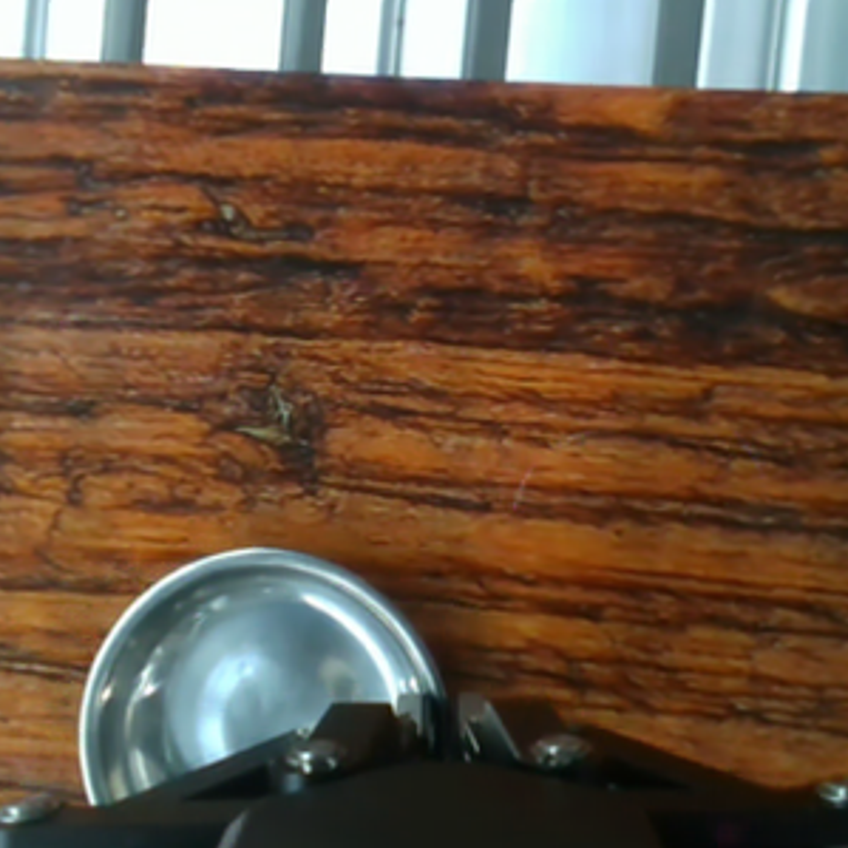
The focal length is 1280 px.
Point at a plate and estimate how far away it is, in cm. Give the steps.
Location: (259, 676)
Edge pixels: (84, 695), (406, 624)
Size in the image = √((406 − 84)² + (695 − 624)²) = 330 px
True size ≈ 6.5 cm
Depth = focal length × true size ÷ size in the image = 1280 × 6.5 ÷ 330 = 25.2 cm
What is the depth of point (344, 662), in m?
0.251
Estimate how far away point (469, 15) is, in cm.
27.3
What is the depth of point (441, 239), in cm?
27.2
